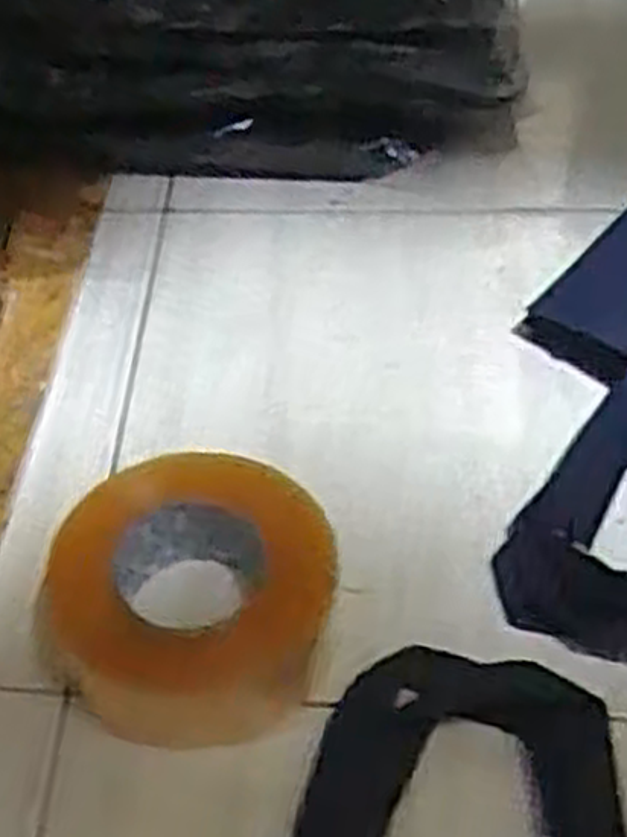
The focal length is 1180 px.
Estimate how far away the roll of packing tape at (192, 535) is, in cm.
60.5
